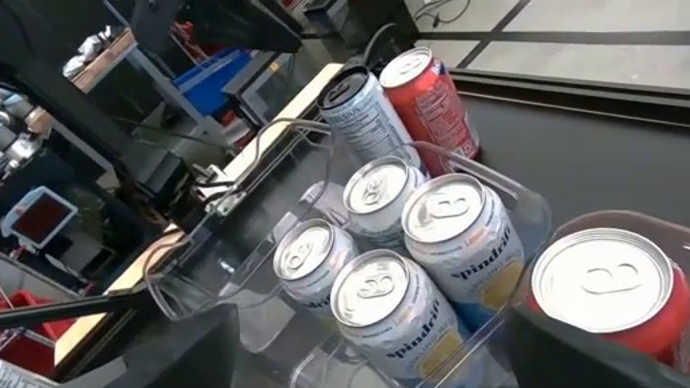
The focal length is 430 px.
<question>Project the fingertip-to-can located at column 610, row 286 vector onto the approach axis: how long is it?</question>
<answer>7.2 cm</answer>
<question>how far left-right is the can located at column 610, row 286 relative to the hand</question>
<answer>right by 11.1 cm</answer>
